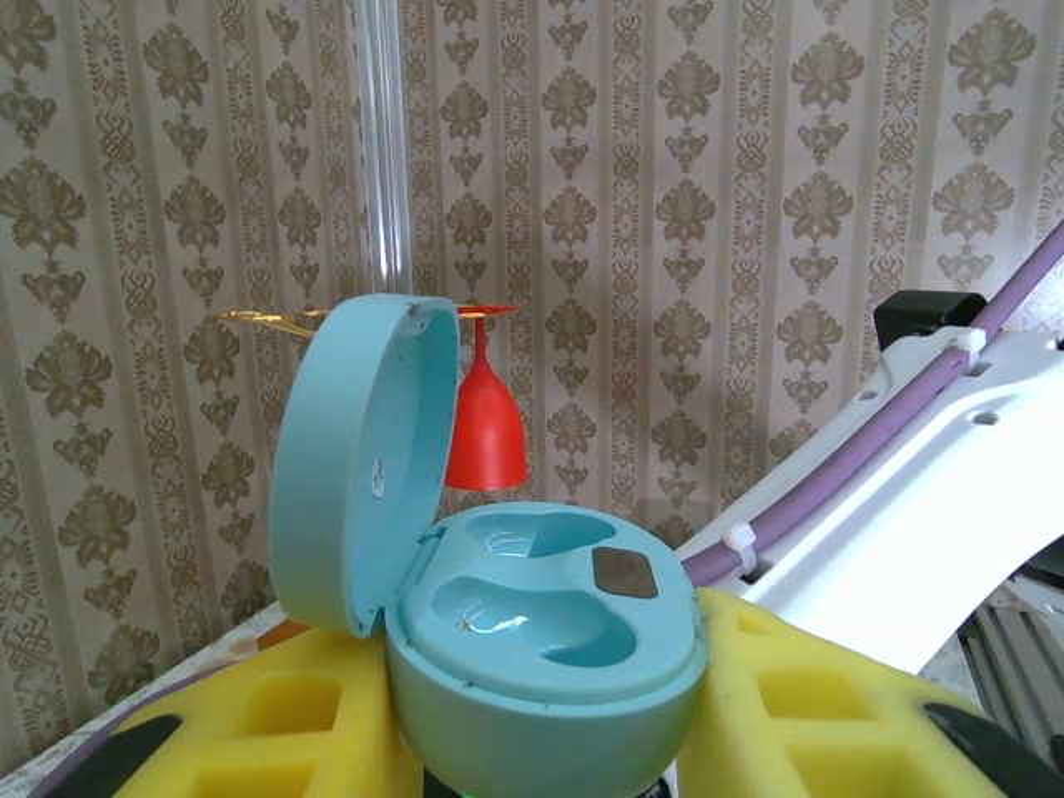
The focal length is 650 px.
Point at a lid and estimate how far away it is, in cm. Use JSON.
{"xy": [341, 414], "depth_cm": 6.0}
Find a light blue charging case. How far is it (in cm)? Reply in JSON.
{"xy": [522, 694], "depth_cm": 6.3}
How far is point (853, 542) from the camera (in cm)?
16.4
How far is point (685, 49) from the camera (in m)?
0.714
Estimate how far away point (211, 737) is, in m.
0.059
